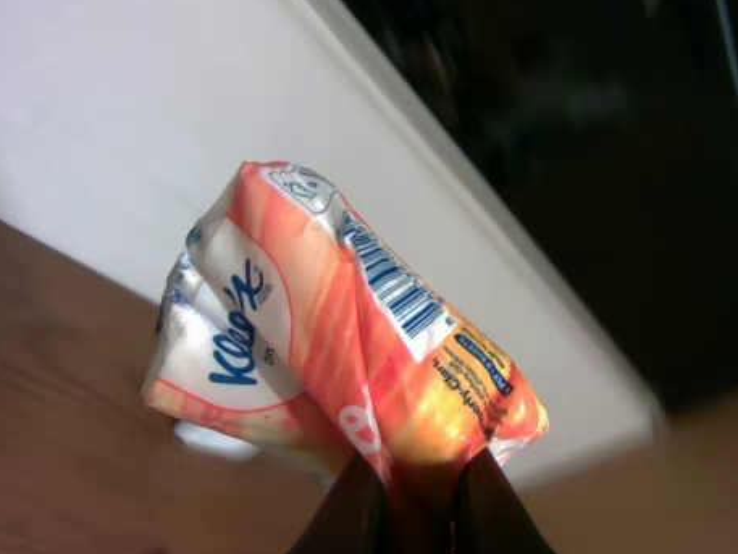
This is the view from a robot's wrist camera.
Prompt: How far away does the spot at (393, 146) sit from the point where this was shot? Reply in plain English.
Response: Looks like 50.5 centimetres.

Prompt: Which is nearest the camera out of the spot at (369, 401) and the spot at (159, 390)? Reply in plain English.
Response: It looks like the spot at (369, 401) is nearer.

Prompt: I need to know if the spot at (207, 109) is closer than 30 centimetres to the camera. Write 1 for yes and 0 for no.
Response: 0

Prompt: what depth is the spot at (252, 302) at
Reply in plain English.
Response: That's 9.8 centimetres.

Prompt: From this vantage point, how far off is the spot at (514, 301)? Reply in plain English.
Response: I'd say 68.9 centimetres.

